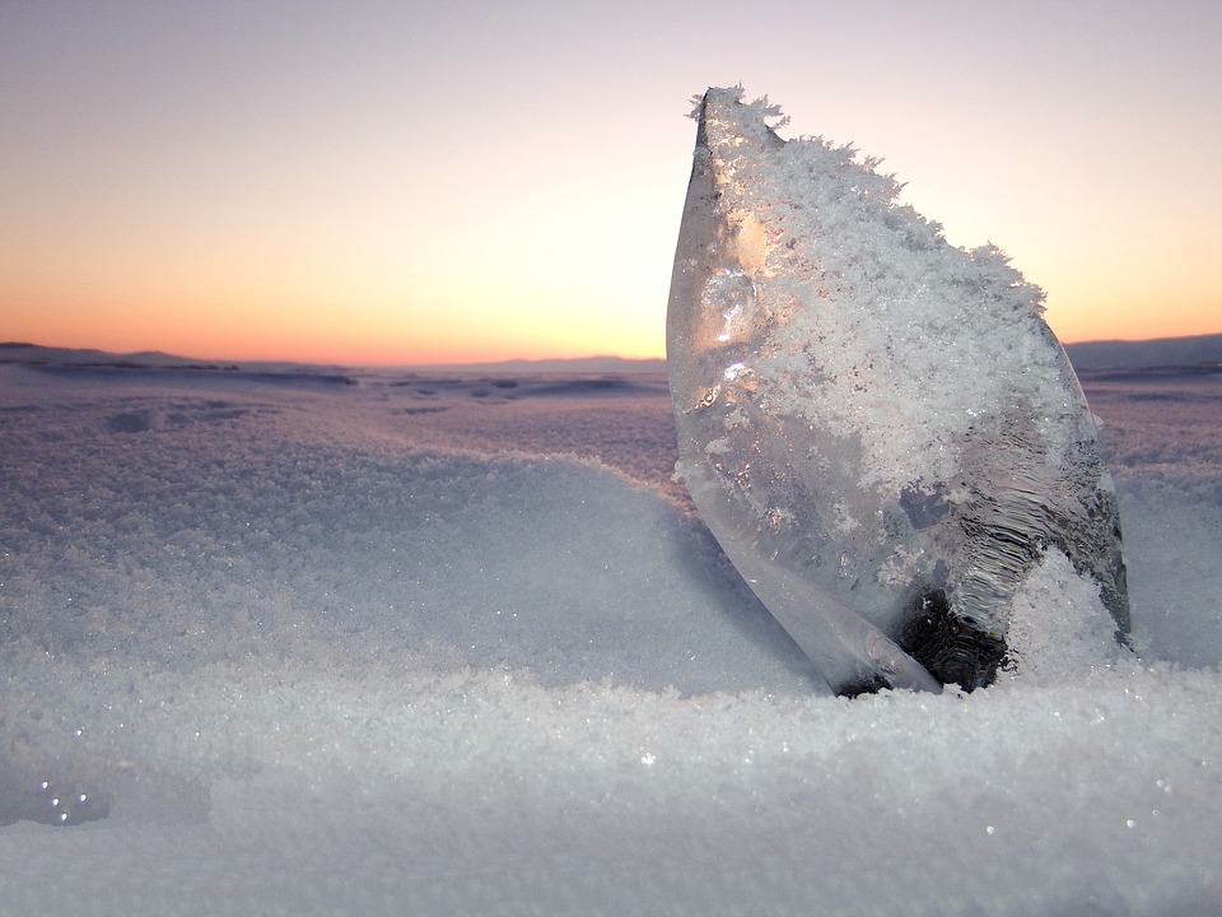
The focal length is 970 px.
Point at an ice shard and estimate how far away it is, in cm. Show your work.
Pixel: (871, 414)
Edges: (703, 98), (1003, 659)
Size in pixels = sqrt((1003 - 703)^2 + (659 - 98)^2) = 636 px
True size: about 20.0 cm
Depth = focal length * true size / size in pixels = 970 * 20.0 / 636 = 30.5 cm
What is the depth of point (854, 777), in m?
0.241
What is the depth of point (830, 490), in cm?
30.6
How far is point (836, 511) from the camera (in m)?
0.306
